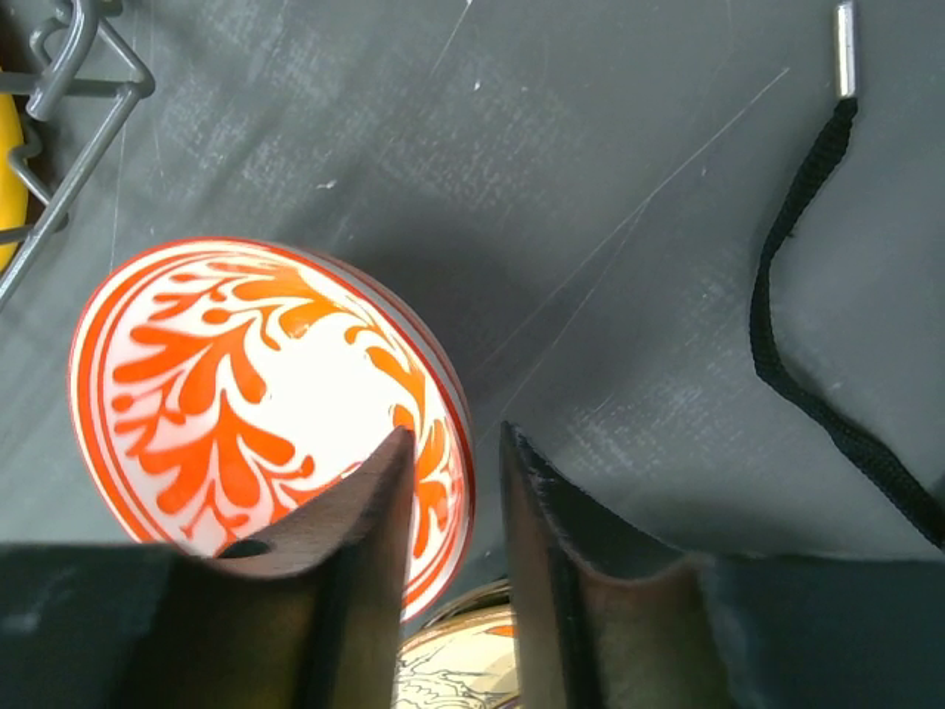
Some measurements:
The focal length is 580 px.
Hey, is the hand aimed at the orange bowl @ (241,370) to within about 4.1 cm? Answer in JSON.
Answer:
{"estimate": false}
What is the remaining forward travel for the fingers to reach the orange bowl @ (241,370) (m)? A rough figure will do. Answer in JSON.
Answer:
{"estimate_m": 0.04}
